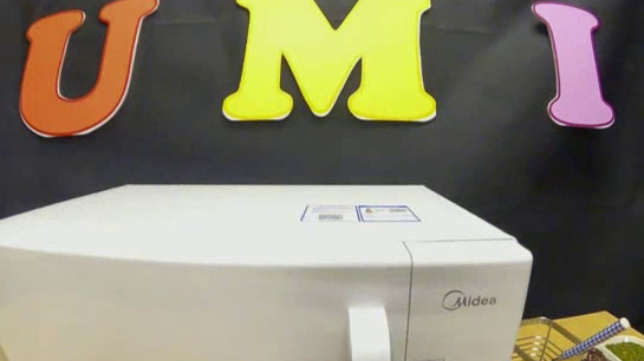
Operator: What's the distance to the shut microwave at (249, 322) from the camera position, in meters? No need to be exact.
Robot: Approximately 0.19 m.
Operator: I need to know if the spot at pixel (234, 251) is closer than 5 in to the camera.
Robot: No.
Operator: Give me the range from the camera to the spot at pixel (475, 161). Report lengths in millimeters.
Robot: Approximately 576 mm.
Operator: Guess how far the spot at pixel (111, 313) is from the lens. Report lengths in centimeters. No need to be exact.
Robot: Approximately 19 cm.
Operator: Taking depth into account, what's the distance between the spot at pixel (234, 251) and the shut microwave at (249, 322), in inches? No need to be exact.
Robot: Approximately 2 in.
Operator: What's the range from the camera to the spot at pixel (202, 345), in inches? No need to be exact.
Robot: Approximately 7 in.
